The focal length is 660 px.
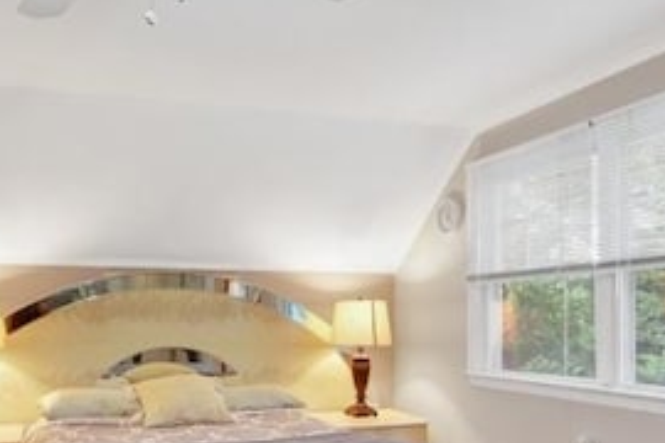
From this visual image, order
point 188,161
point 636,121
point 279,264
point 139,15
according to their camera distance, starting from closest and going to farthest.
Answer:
point 139,15
point 636,121
point 188,161
point 279,264

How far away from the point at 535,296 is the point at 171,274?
7.22ft

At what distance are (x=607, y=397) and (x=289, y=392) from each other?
1974mm

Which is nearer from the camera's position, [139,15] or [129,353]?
[139,15]

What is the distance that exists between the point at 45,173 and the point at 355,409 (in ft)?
8.16

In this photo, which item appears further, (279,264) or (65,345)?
(279,264)

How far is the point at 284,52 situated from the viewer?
10.1 ft

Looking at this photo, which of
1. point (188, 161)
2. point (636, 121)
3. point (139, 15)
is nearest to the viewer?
point (139, 15)

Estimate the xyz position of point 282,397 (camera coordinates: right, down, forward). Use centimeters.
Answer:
(-35, 116, 423)

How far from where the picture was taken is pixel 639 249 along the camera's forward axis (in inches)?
129

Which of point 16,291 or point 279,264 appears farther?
point 279,264

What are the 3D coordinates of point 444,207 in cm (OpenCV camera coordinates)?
(68, -6, 454)

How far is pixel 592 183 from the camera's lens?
3.56 meters

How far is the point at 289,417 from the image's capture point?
3936 mm

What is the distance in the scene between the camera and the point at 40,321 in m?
3.93

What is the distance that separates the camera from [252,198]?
4302 mm

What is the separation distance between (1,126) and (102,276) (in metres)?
1.17

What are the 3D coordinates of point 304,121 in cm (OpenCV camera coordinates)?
(-20, -56, 403)

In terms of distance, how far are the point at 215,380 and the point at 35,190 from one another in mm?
1671

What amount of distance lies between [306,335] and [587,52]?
95.9 inches

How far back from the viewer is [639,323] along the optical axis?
10.8 feet

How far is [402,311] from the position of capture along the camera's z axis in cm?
496

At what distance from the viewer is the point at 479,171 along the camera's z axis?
13.9 feet
